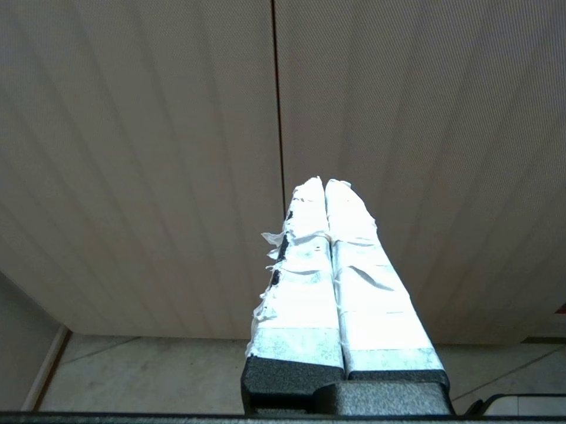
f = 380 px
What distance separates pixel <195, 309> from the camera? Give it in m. Looking through the camera, pixel <195, 309> is about 0.633 m away.
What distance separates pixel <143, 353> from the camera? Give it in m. Looking through the camera, pixel <143, 353> is about 0.768 m away.
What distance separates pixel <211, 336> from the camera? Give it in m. Looking through the camera, pixel <211, 336> is about 0.719 m away.
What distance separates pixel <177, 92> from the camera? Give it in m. Looking through the camera, pixel <177, 92> is about 0.320 m away.
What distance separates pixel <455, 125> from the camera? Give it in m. Looking through the camera, pixel <455, 125> is about 0.331 m away.
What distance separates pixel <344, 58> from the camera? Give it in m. Looking through the camera, pixel <344, 58> is about 0.289 m away.
